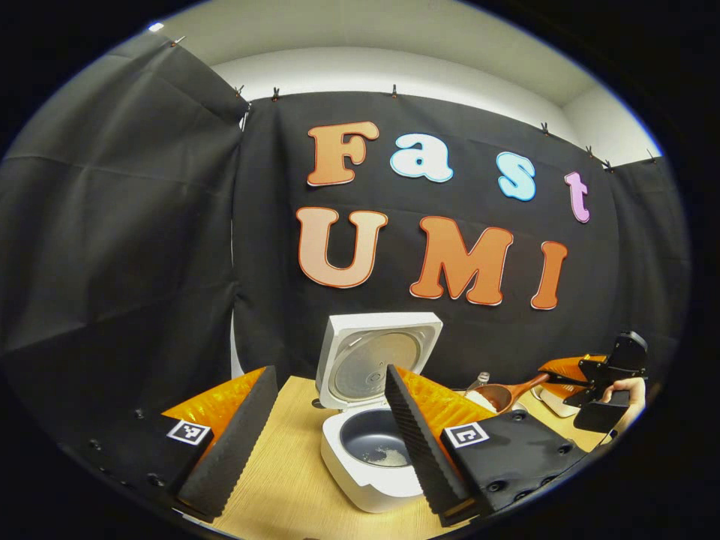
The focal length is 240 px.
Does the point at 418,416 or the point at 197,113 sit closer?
the point at 418,416

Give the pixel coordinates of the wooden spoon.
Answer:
[503, 394]

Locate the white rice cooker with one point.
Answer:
[370,480]

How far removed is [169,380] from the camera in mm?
482

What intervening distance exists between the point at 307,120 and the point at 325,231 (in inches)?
22.38

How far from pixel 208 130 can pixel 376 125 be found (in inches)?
25.40

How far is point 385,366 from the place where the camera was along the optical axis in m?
0.421

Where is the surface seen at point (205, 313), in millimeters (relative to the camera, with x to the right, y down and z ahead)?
(-534, 173, 702)

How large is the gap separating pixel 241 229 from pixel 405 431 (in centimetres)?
94.7

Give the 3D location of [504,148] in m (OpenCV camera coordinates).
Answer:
(0.615, -0.563, 0.736)

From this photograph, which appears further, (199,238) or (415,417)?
(199,238)

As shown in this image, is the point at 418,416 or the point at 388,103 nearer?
the point at 418,416

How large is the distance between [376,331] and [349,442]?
31.2 centimetres

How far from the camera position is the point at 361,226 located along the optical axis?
809mm

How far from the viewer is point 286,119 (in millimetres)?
816

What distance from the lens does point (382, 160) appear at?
2.603 feet

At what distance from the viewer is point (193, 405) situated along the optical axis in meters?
0.076

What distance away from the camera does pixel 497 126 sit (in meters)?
0.734

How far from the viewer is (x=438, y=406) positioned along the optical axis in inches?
3.66
